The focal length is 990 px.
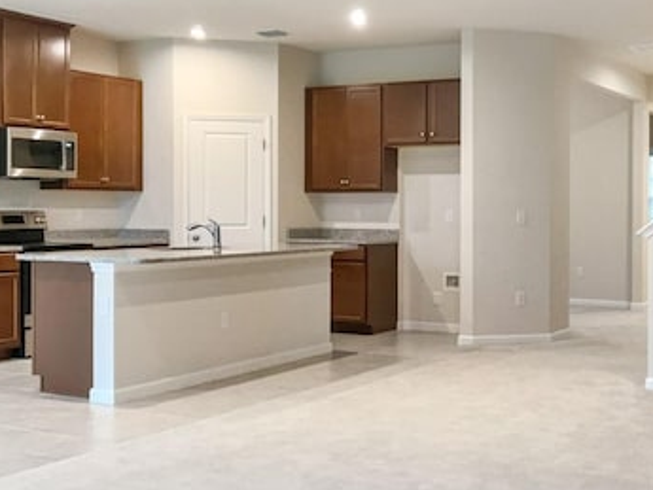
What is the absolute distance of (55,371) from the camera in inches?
249

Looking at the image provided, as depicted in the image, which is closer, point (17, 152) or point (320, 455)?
point (320, 455)

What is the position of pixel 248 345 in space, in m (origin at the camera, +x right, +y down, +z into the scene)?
(-0.54, 0.71, 7.07)

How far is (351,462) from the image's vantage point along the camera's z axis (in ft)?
14.9

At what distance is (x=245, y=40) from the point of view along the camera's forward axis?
9305mm

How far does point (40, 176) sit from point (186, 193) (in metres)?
1.47

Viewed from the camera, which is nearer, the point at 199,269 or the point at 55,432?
the point at 55,432

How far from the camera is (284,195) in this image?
9.67 m

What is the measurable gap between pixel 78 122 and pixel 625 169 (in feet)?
20.6

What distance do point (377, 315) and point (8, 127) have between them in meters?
3.64

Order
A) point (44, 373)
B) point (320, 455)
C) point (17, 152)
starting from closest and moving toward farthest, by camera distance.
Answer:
point (320, 455)
point (44, 373)
point (17, 152)

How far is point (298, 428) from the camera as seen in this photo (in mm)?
5266

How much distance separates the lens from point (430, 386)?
649 cm

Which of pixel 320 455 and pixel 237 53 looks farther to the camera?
pixel 237 53

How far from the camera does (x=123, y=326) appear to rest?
6.05 m

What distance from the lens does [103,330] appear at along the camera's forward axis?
603 cm

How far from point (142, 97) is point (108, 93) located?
39cm

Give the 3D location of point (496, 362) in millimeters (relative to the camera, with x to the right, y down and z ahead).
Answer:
(1305, 899, 7527)

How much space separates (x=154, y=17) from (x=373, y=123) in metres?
2.36

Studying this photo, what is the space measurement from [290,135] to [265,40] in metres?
0.96

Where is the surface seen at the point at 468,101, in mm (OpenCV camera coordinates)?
(1228, -1244, 8498)

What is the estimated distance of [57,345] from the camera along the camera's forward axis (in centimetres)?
630

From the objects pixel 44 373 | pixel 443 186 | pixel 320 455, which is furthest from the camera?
pixel 443 186
